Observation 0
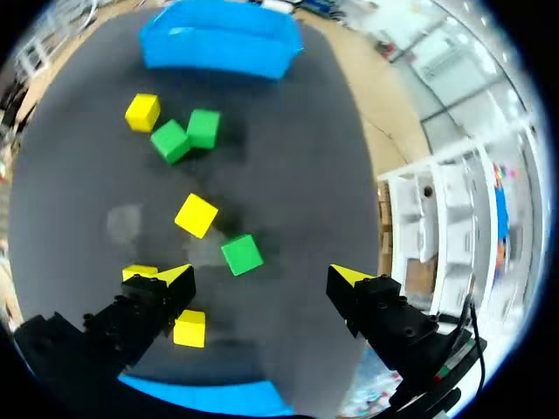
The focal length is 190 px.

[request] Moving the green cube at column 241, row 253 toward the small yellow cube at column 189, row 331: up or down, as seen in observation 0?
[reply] Down
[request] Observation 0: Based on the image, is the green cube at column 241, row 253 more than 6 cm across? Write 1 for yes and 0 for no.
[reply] 0
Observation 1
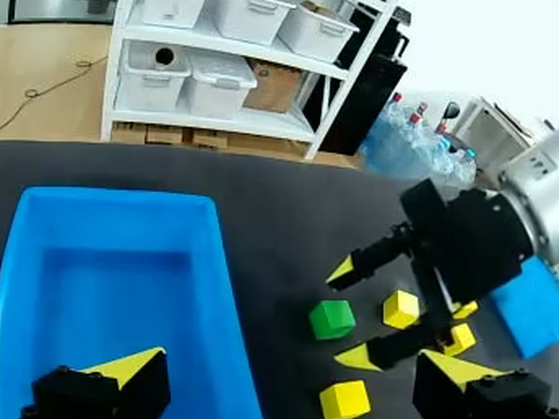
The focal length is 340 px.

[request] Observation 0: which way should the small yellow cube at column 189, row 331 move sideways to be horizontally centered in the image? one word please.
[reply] Right
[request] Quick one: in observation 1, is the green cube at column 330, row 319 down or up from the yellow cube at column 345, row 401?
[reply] Up
